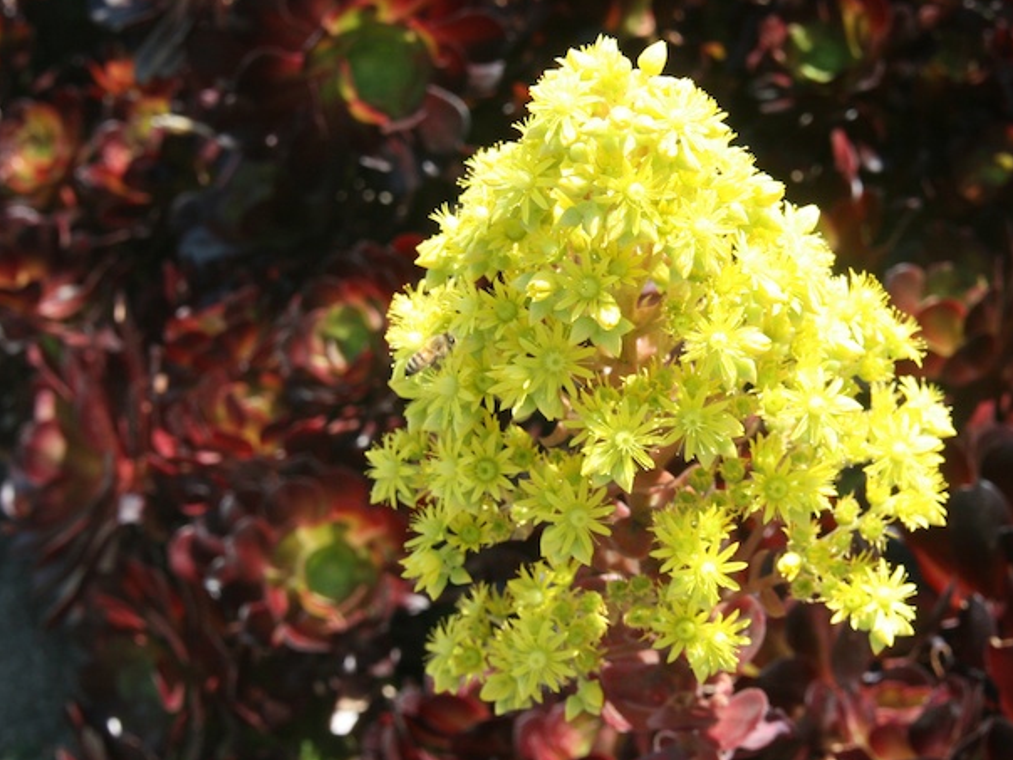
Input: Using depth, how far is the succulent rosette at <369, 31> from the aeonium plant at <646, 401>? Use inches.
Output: ~13.5 inches
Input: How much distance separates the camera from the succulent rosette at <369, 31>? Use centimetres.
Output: ~89.3 centimetres
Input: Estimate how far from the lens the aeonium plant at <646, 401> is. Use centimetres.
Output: ~60.4 centimetres
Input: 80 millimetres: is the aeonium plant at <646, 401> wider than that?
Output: yes
